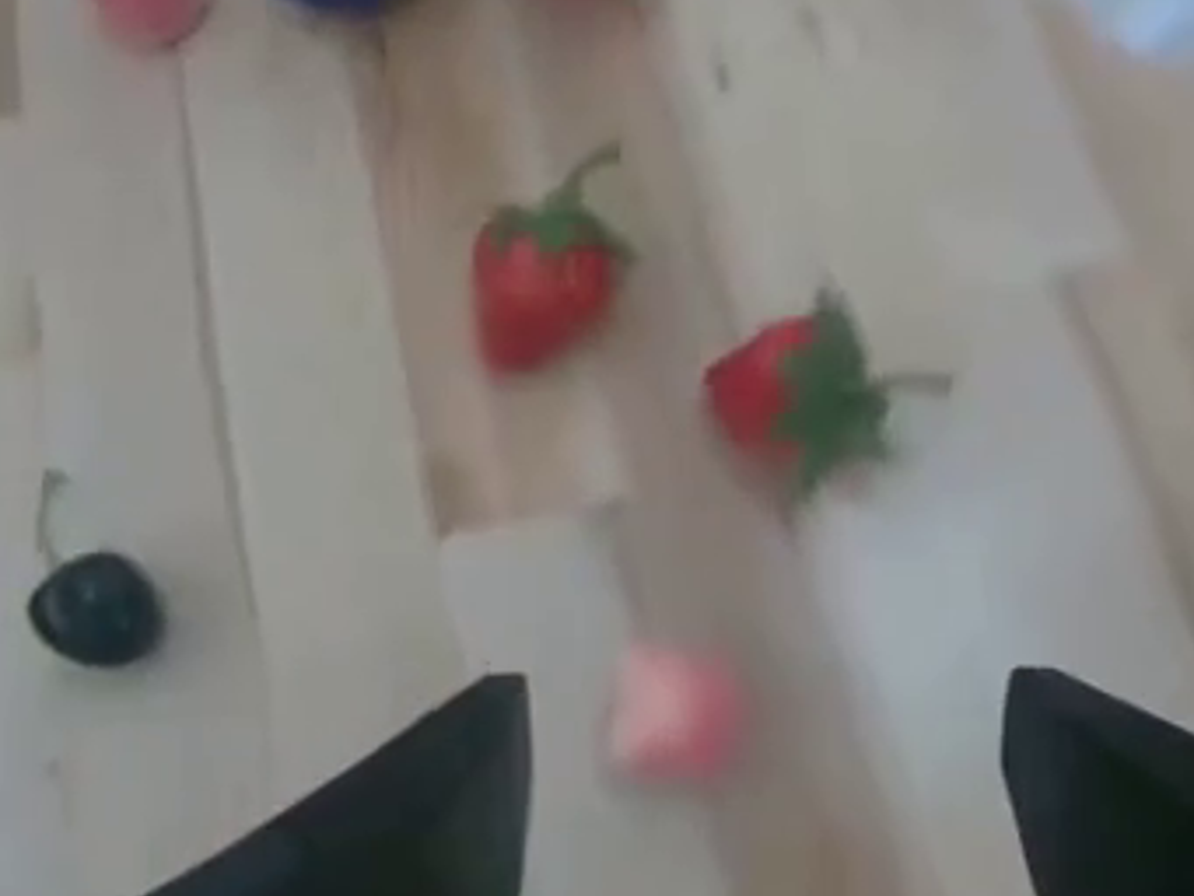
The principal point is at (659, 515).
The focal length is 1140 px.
(1) Report the vector from the camera to the small dark ball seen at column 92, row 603 as three numbers in centimeters, with axes x right, y down, z forward.
Solution: [-12.0, 1.8, 24.1]
